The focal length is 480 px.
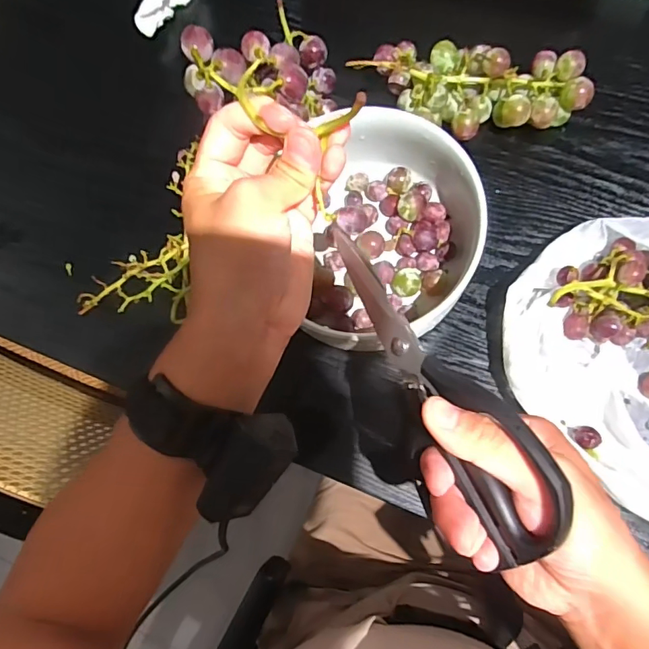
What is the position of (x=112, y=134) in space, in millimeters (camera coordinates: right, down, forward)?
(-229, -203, 554)

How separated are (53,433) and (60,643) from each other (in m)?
0.30

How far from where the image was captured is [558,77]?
40.5 cm

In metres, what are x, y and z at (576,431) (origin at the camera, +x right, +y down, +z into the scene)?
(0.192, 0.082, 0.350)

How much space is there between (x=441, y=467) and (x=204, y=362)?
135mm

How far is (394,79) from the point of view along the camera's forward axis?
1.465 feet

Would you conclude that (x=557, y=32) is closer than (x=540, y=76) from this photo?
No

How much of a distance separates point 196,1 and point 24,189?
26.4cm

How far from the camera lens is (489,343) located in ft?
1.29

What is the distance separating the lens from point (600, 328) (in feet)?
1.14

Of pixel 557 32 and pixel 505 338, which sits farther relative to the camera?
pixel 557 32

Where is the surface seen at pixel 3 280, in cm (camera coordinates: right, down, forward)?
(-30.5, -3.9, 47.6)

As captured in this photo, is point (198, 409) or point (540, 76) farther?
point (540, 76)

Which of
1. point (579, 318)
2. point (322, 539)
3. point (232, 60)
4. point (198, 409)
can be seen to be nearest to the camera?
point (198, 409)

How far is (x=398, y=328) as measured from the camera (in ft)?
0.86

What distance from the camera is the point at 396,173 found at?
1.353ft

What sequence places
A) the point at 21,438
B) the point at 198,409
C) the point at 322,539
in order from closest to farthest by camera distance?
1. the point at 198,409
2. the point at 21,438
3. the point at 322,539

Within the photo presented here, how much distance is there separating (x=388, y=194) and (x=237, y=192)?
0.20 meters

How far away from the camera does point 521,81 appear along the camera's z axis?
408 millimetres

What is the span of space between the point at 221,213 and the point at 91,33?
1.470ft

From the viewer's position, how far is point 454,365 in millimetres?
401

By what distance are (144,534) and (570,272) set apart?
33.9 cm

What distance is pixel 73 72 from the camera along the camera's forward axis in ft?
1.82
